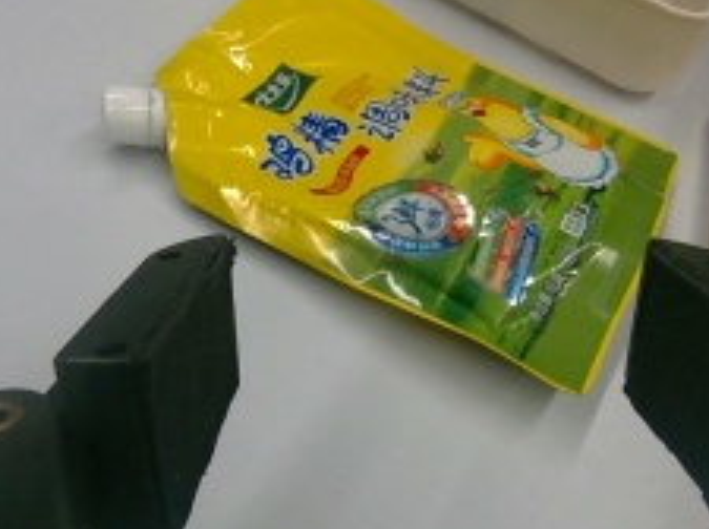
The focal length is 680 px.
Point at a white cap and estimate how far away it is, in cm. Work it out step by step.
Position in the image: (133, 105)
Edges: (105, 116), (165, 116)
Span in pixels = 165 - 105 = 60 px
Actual span ≈ 2.0 cm
Distance from the camera = focal length × actual span / span in pixels = 680 × 2.0 / 60 = 22.7 cm
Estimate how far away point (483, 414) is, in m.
0.223
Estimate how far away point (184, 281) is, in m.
0.092
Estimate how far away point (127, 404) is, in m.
0.074
